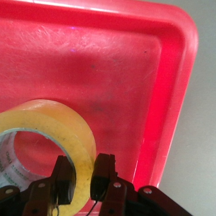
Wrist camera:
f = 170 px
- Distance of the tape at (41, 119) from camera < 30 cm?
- Yes
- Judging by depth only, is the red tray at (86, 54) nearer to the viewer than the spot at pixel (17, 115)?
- No
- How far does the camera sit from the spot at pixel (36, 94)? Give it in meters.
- Roughly 0.190 m
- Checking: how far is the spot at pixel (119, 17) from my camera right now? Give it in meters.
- Roughly 0.162 m
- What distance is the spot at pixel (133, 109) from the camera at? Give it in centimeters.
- Roughly 21.7 cm
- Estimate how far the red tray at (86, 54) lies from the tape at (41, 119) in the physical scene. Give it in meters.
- Roughly 0.095 m
